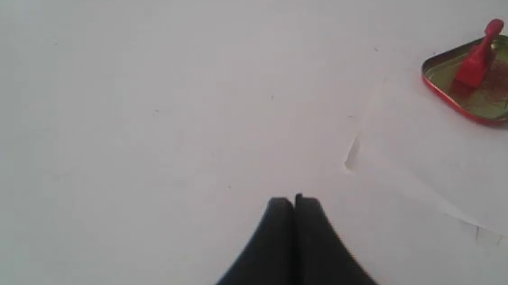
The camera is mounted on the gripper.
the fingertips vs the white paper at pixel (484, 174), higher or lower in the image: lower
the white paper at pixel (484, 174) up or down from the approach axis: down
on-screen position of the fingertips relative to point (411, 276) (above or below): above
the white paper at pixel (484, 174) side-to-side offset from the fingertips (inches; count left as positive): -5.4
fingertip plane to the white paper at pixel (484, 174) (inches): 7.1
